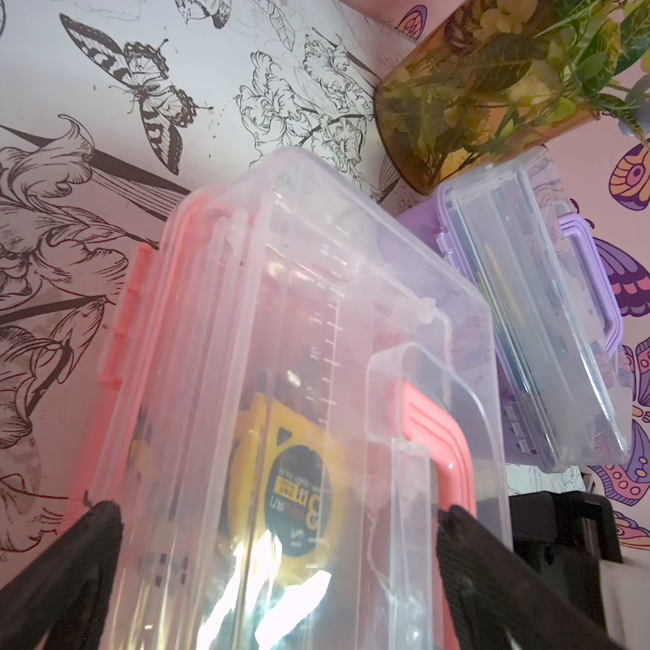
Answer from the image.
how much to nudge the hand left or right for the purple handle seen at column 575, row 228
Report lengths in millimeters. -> 265 mm to the right
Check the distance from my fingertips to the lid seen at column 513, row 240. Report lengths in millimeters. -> 300 mm
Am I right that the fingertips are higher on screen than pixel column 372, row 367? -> no
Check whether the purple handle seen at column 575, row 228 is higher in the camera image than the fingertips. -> yes
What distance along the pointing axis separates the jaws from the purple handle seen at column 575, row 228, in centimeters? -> 26.4 cm
